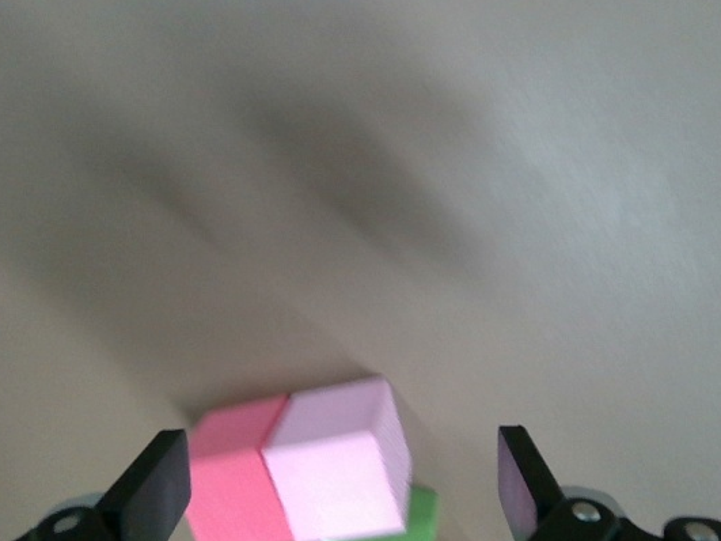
How far is the pink block at pixel (336,453) from my fingertips? Answer: 11.9 cm
